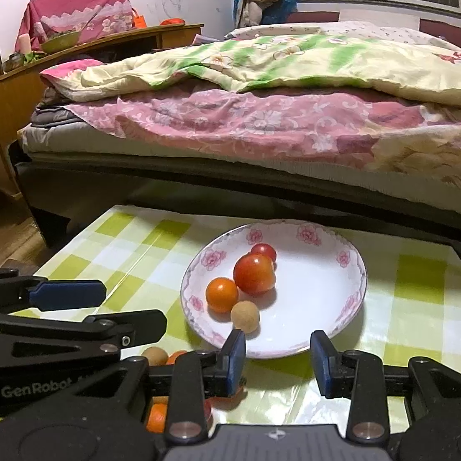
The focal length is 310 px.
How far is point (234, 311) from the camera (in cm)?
28.0
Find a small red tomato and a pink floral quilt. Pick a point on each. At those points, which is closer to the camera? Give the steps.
Small red tomato: at (265, 249), depth ≈ 33.6 cm
Pink floral quilt: at (368, 130), depth ≈ 28.3 cm
Compare the depths: 28.3 < 33.6
Closer: pink floral quilt
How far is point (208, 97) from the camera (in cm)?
35.8
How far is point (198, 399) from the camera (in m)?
0.07
